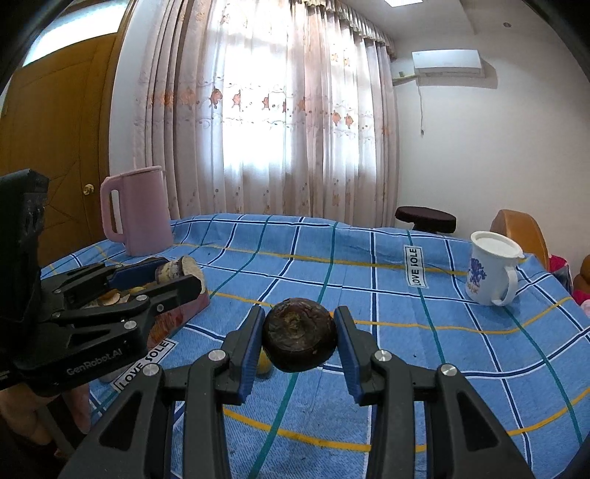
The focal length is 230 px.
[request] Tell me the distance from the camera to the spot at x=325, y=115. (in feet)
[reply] The spot at x=325, y=115 sits 4.8 ft from the camera.
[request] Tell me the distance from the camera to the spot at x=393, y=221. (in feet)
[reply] The spot at x=393, y=221 sits 7.8 ft from the camera.
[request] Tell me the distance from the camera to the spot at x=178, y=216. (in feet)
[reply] The spot at x=178, y=216 sits 3.5 ft from the camera.
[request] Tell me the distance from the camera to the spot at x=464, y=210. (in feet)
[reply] The spot at x=464, y=210 sits 6.0 ft from the camera.
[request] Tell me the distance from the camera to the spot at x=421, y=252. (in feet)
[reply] The spot at x=421, y=252 sits 1.2 ft from the camera.
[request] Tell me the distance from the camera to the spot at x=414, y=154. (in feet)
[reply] The spot at x=414, y=154 sits 6.9 ft from the camera.
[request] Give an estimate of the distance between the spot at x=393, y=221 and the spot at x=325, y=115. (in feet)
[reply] A string stretched from the spot at x=393, y=221 to the spot at x=325, y=115 would measure 4.7 ft.
